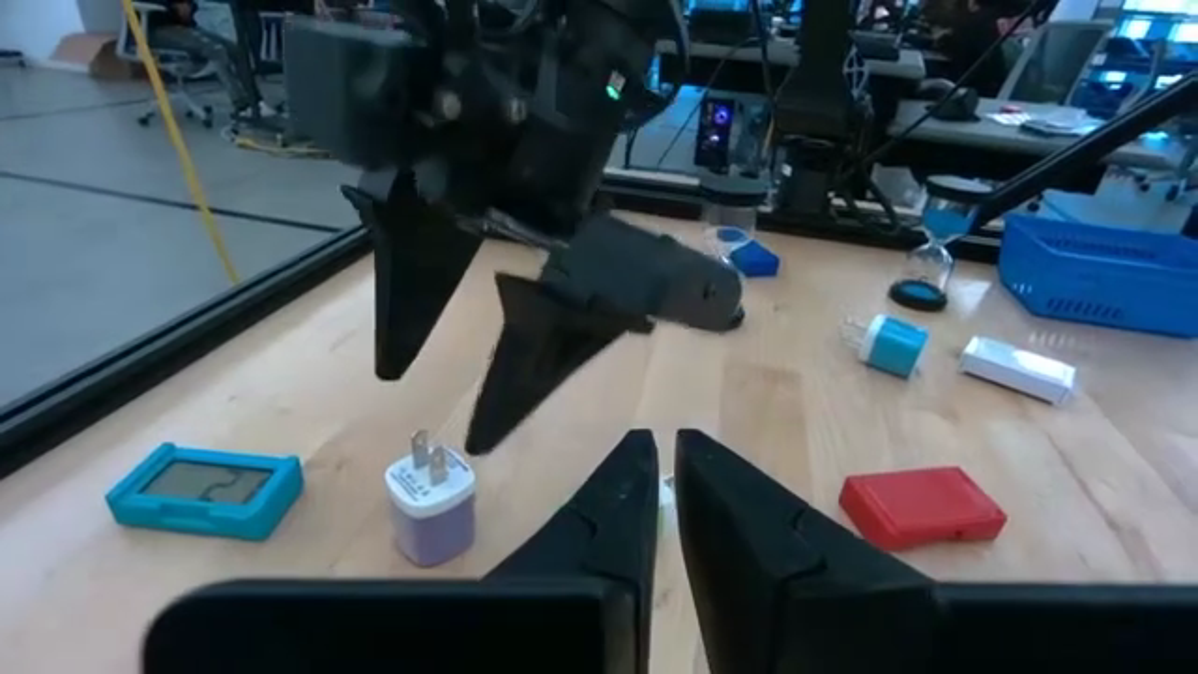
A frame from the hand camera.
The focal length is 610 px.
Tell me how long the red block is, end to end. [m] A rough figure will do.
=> 0.07 metres
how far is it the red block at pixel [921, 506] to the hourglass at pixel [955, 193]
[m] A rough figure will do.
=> 0.29 metres
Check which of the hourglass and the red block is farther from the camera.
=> The hourglass
